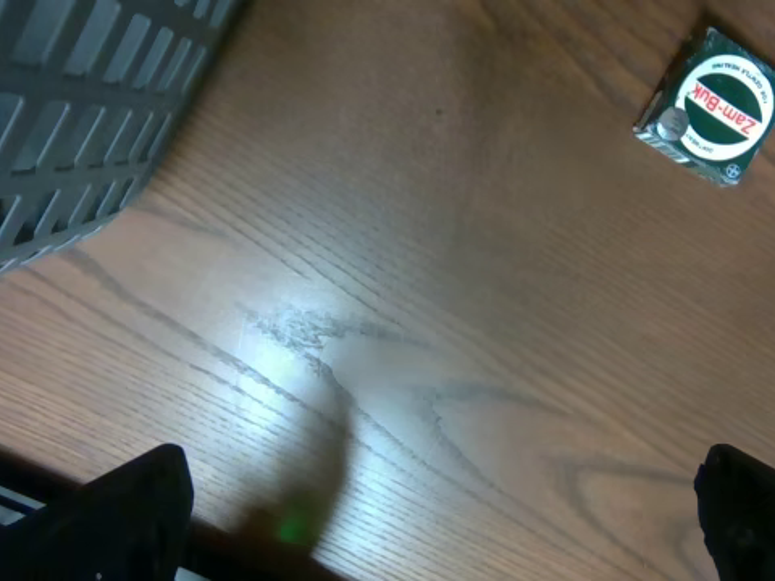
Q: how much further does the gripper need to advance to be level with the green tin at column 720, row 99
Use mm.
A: 233 mm.
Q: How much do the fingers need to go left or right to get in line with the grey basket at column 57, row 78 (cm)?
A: Left 11.5 cm.
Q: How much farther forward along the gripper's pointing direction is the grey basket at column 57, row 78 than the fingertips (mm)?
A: 99 mm.
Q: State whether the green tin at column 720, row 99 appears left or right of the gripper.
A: Right.
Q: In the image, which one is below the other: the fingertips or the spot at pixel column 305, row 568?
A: The spot at pixel column 305, row 568.
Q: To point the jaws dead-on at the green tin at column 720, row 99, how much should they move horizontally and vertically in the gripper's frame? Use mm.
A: Right 155 mm, up 41 mm.
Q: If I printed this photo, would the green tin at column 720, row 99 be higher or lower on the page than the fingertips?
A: Higher.
